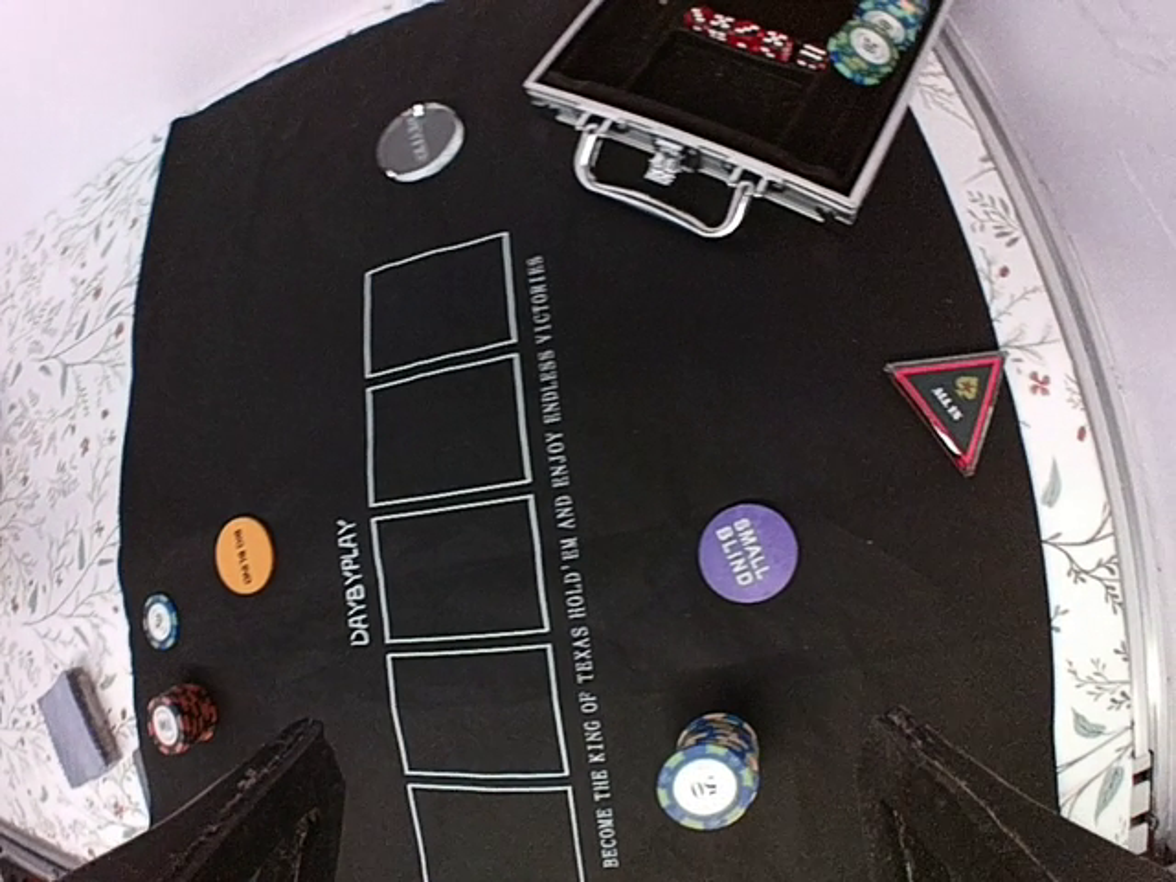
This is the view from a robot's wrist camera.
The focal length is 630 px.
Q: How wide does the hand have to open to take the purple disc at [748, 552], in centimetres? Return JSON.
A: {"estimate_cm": 5}
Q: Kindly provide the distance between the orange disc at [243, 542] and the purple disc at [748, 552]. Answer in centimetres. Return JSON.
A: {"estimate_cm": 30}
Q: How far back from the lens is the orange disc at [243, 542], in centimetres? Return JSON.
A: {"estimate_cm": 35}
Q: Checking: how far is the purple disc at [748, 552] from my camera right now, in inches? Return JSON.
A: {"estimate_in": 11}
